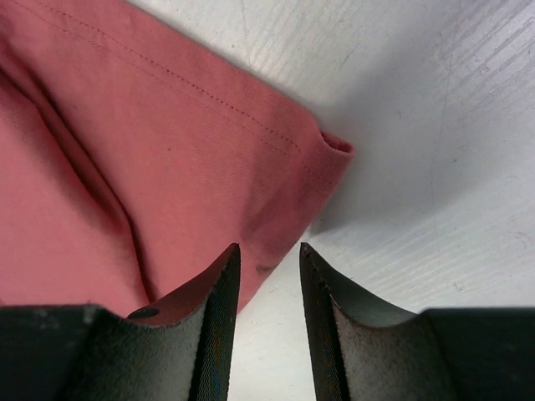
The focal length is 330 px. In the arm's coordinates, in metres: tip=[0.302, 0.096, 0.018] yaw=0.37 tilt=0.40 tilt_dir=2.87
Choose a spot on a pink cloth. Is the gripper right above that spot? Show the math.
Pink cloth: pixel (149, 156)
Going straight down, the gripper lands at: (273, 240)
Gap right in the image: about -0.062 m
Gap up in the image: about 0.031 m
Image right, in the arm's axes = (cos(yaw), sin(yaw)) = (cos(0.37), sin(0.37)) = (0.932, 0.362)
Image up, in the arm's axes = (-sin(yaw), cos(yaw)) = (-0.362, 0.932)
Move = gap right * image right + gap up * image up = -0.062 * (0.932, 0.362) + 0.031 * (-0.362, 0.932) = (-0.069, 0.006) m
New position = tip + move = (0.302, 0.096) + (-0.069, 0.006) = (0.233, 0.102) m
Length of the move = sqrt((-0.069)^2 + 0.006^2) = 0.069 m
Lined up (within 0.02 m)? 0.069 >= 0.02, so no
